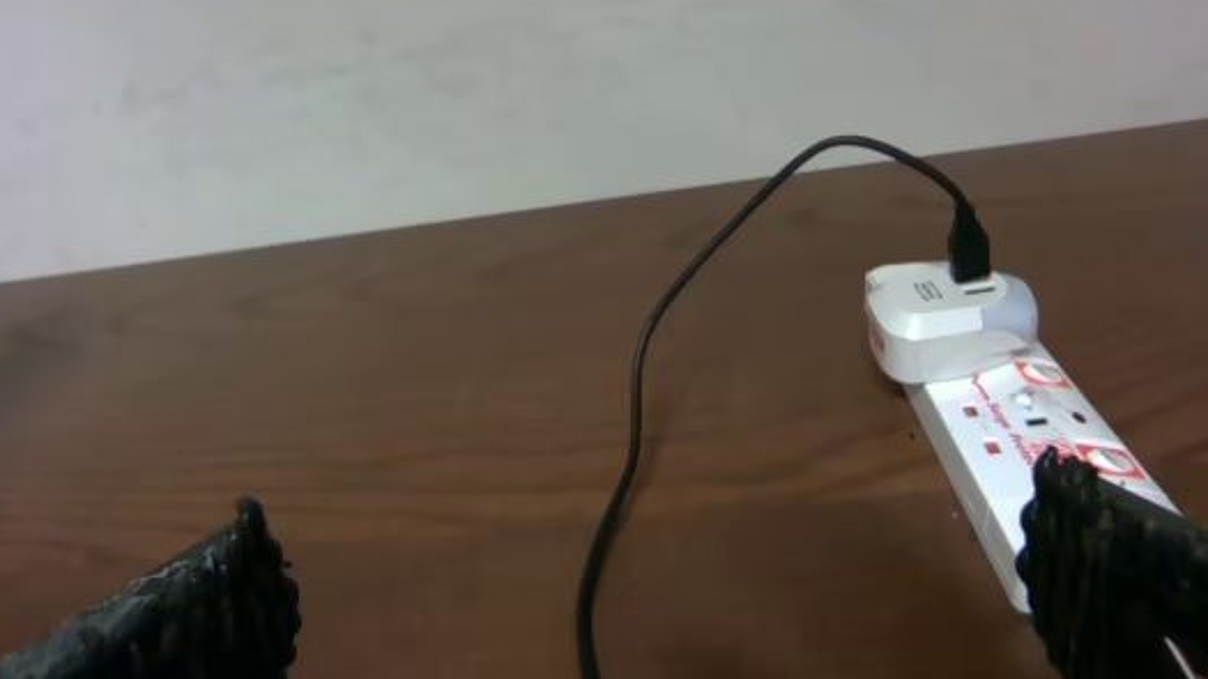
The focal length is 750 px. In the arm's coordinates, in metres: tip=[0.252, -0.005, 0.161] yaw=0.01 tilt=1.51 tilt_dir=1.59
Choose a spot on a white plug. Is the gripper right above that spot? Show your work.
White plug: pixel (946, 327)
Going straight down, the gripper lands: below the image
Offset right in the image ≈ 0.120 m
Offset up in the image ≈ 0.210 m
Image right, in the arm's axes = (cos(yaw), sin(yaw)) = (cos(0.01), sin(0.01)) = (1.000, 0.010)
Image up, in the arm's axes = (-sin(yaw), cos(yaw)) = (-0.010, 1.000)
Move = offset right · image right + offset up · image up = 0.120 · (1.000, 0.010) + 0.210 · (-0.010, 1.000) = (0.118, 0.211) m
Target = tip + move = (0.252, -0.005) + (0.118, 0.211) = (0.370, 0.206) m
Distance to move = √(0.118² + 0.211²) = 0.242 m
Lined up (within 0.02 m)? 0.242 ≥ 0.02, so no
